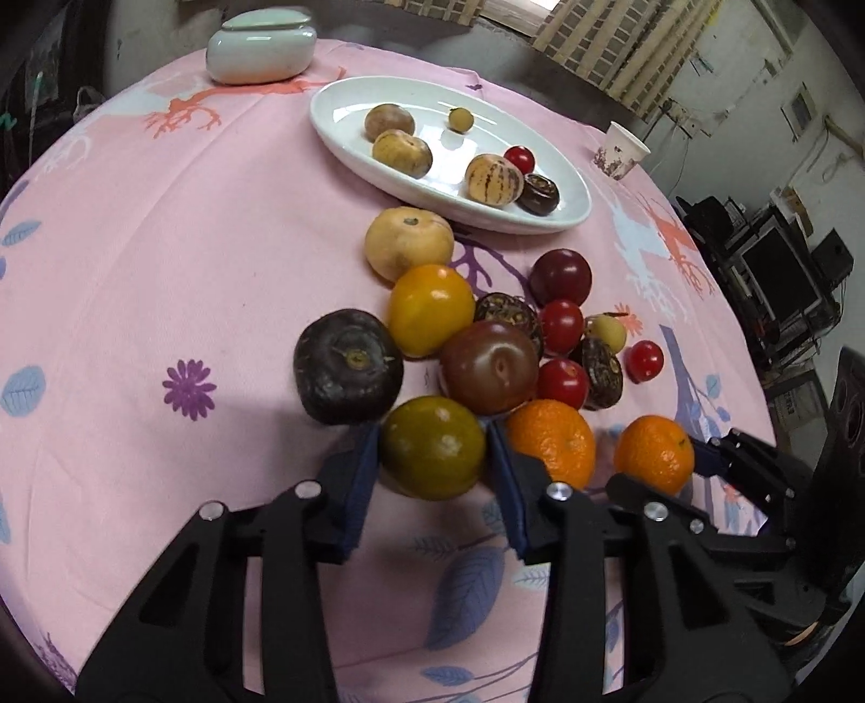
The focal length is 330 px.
**Looking at the picture, what's the actual width of the green-yellow mandarin?**
37 millimetres

**What is the distance between the camera and the green-yellow mandarin?**
106 millimetres

**Measure how far the paper cup at (621,148) and the green-yellow mandarin at (432,445) are from each other.**
479 millimetres

**i need the depth for the paper cup**
355 millimetres

